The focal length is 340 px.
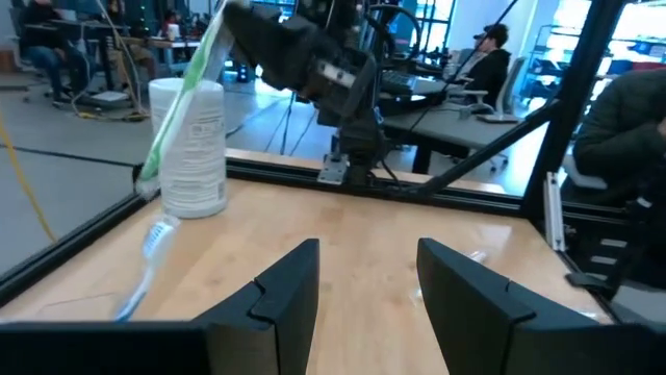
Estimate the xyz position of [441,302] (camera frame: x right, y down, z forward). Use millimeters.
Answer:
(28, 29, 88)

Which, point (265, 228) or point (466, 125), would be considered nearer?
point (265, 228)

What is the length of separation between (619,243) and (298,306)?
83.3 centimetres

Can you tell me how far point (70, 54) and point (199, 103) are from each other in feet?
13.969

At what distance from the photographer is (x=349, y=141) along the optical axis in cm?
68.1

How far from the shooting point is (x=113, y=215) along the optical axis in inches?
20.24

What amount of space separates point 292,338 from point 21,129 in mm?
4281

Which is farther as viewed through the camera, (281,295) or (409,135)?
(409,135)

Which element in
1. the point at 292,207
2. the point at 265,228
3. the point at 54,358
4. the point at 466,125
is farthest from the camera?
the point at 466,125

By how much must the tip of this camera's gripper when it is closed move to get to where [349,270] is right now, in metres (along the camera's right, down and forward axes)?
(0.009, 0.093, 0.368)

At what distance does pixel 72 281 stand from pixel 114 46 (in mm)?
4422

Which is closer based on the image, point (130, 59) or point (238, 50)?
point (238, 50)

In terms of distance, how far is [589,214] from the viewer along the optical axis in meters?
0.689

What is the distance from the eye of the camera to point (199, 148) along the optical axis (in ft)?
1.674

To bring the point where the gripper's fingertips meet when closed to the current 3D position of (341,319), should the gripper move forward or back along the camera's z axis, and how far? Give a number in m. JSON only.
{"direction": "forward", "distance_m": 0.284}

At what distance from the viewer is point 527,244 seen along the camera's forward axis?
58.8 centimetres

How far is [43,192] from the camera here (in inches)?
86.04

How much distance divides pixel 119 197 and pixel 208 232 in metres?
2.104

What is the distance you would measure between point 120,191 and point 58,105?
2.456m

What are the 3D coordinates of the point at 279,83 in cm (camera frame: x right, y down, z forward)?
(-5.1, -9.6, 30.3)

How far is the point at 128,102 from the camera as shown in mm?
3945

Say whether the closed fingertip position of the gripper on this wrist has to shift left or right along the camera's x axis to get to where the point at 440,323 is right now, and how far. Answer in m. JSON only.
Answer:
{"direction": "right", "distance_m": 0.017}

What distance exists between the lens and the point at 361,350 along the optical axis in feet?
1.169

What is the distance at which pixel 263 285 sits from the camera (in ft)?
0.238

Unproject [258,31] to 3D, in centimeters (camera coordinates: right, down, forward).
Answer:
(-6.2, -12.7, 26.8)

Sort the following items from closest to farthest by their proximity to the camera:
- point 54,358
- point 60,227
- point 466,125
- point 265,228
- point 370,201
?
point 54,358 < point 265,228 < point 370,201 < point 466,125 < point 60,227

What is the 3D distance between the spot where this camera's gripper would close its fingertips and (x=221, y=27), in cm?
22.8
